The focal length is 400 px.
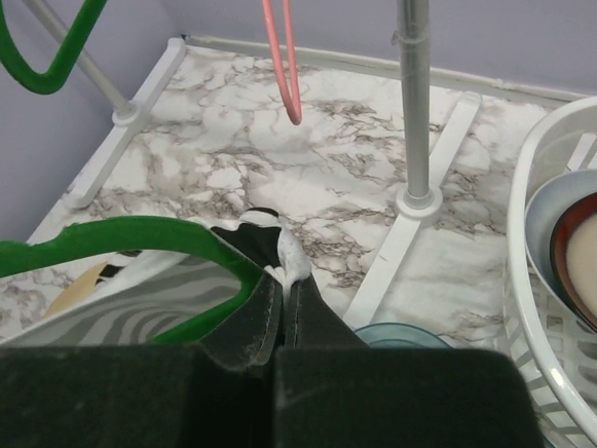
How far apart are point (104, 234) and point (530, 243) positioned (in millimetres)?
374

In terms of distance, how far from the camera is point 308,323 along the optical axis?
90 millimetres

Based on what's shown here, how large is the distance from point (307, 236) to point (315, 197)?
6.0 centimetres

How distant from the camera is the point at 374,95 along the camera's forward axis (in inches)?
24.32

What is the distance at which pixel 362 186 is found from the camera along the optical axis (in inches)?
21.47

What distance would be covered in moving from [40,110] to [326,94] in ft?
1.48

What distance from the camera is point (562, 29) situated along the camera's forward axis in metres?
0.48

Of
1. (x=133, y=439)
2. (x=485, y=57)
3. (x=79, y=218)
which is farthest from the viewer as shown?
(x=79, y=218)

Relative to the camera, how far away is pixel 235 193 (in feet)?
1.93

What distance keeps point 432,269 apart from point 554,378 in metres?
0.22

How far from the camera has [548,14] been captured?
0.48m

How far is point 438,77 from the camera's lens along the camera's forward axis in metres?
0.61

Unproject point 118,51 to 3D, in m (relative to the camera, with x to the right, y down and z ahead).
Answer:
(-0.324, -0.310, 0.726)

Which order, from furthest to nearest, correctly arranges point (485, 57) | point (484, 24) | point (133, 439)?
1. point (485, 57)
2. point (484, 24)
3. point (133, 439)

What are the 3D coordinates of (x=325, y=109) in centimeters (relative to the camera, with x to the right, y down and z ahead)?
(4.2, -17.8, 62.7)

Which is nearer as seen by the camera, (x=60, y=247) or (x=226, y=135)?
(x=60, y=247)

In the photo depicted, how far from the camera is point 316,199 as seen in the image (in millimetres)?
552

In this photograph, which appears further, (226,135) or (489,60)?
(226,135)

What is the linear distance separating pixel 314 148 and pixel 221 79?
24.7 cm

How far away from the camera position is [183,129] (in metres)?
0.68

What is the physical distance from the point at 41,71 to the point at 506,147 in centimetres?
68.7

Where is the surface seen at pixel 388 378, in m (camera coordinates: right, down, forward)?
(0.007, 0.012, 0.032)

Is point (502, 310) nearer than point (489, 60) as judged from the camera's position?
Yes
